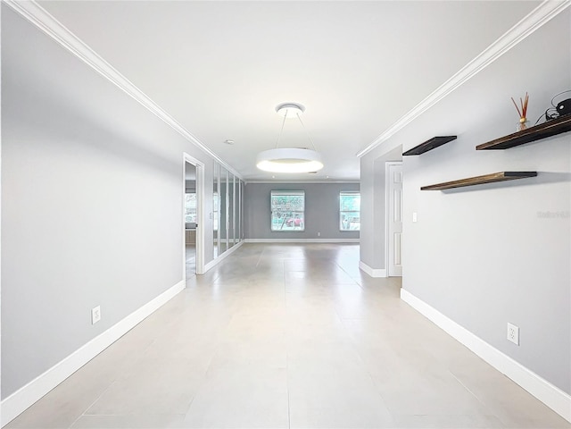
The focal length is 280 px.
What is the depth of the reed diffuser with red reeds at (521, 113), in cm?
184.5
